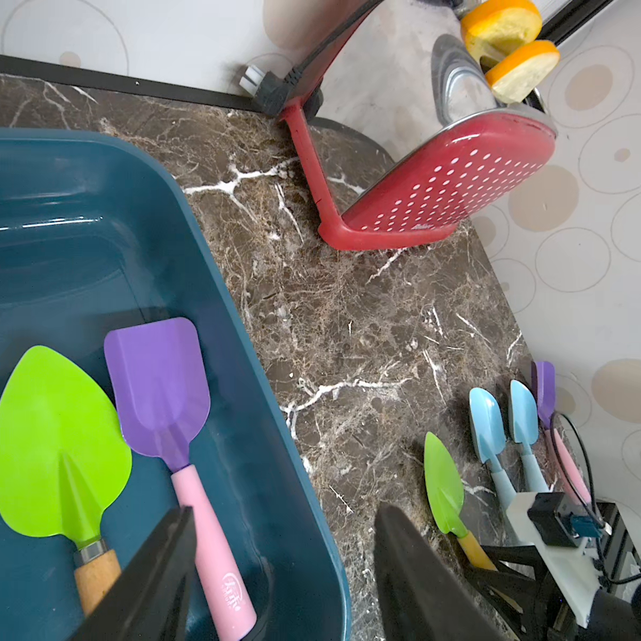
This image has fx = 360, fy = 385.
Would you say the end effector should go up or down, in its camera view, to point directly at the pink handle at (225, 591)?
A: up
B: down
Answer: B
How far should you strafe to line up with the pink handle at (225, 591)?
A: 3.7 cm to the left
B: 3.7 cm to the right
Answer: A
For alignment with the purple shovel at (154, 352), what lateral step should the arm take?
A: 9.3 cm to the right
B: 9.3 cm to the left
Answer: B
Would moving the gripper 20 cm in its pointing direction leave it still before the pink handle at (225, 591)?
A: No
B: Yes
Answer: A
Distance the end effector must still advance to come level with the purple shovel at (154, 352)?
A: 27.0 cm
B: 15.9 cm
Answer: B
